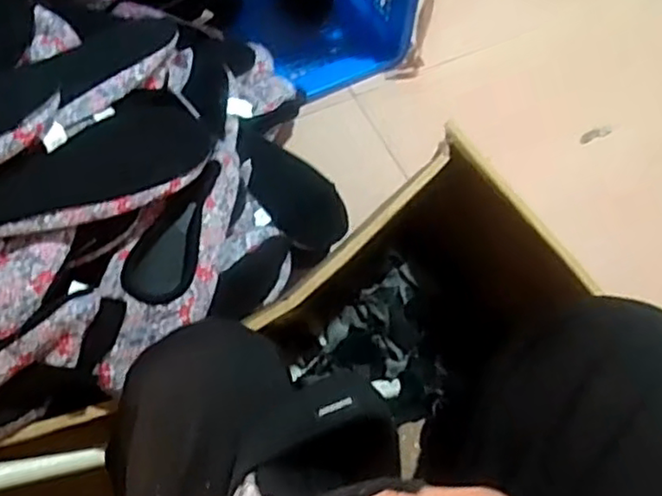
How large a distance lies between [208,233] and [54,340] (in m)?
0.166

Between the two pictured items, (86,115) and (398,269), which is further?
(398,269)

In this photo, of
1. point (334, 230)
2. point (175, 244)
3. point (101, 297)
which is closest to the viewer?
point (101, 297)

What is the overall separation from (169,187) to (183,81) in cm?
36.0

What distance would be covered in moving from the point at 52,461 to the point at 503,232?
50.3 cm

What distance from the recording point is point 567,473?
484mm

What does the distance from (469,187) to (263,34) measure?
0.605 meters

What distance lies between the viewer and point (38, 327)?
528mm

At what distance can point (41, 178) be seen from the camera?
22.15 inches

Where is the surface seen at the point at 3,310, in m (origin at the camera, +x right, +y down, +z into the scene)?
(-0.267, 0.051, 0.522)

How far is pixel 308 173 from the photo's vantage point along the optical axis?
33.84 inches

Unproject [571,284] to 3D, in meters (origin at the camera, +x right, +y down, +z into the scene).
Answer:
(0.225, 0.032, 0.663)

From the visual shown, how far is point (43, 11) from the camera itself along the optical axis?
66.0cm

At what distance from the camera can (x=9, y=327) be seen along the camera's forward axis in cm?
52.4

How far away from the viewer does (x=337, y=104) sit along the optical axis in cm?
110.8

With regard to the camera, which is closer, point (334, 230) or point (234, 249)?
point (234, 249)

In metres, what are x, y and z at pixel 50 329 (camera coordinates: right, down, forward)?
(-0.231, 0.067, 0.531)

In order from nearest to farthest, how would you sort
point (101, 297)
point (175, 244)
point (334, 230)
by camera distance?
point (101, 297)
point (175, 244)
point (334, 230)

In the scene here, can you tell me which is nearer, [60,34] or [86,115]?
[86,115]

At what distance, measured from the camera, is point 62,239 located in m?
0.563

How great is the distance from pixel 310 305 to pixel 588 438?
45.2cm

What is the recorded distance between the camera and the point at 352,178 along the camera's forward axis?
1017 mm
